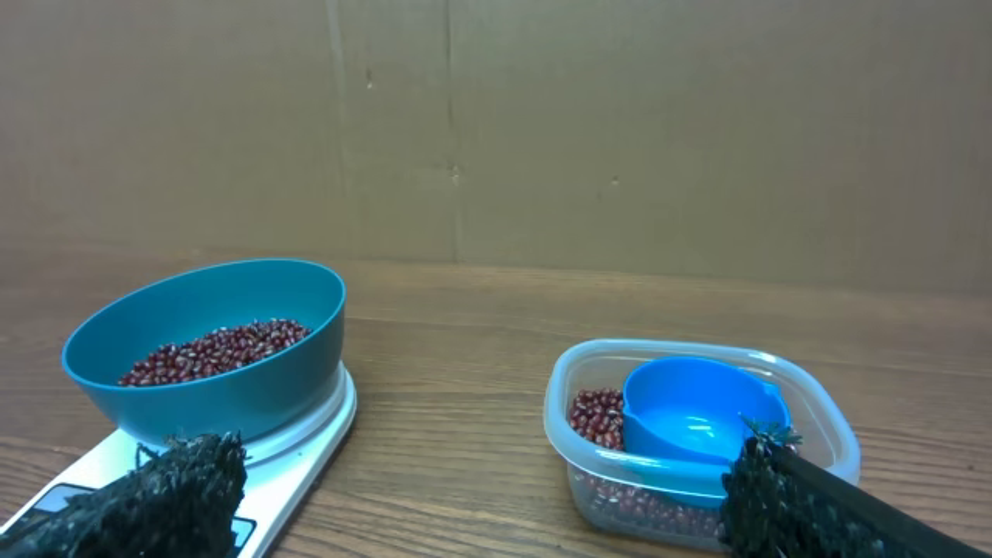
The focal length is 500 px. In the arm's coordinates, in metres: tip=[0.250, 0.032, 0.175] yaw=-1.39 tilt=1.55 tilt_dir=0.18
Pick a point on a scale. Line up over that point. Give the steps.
Scale: pixel (265, 456)
Spot straight below the gripper: below the image
Gap right in the image ≈ -0.145 m
Gap up in the image ≈ 0.159 m
Image right, in the arm's axes = (cos(yaw), sin(yaw)) = (cos(-1.39), sin(-1.39)) = (0.180, -0.984)
Image up, in the arm's axes = (-sin(yaw), cos(yaw)) = (0.984, 0.180)
Move = gap right · image right + gap up · image up = -0.145 · (0.180, -0.984) + 0.159 · (0.984, 0.180) = (0.130, 0.171) m
Target = tip + move = (0.250, 0.032) + (0.130, 0.171) = (0.380, 0.203) m
Distance to move = √(0.130² + 0.171²) = 0.215 m
Already lined up (within 0.02 m)? 0.215 ≥ 0.02, so no
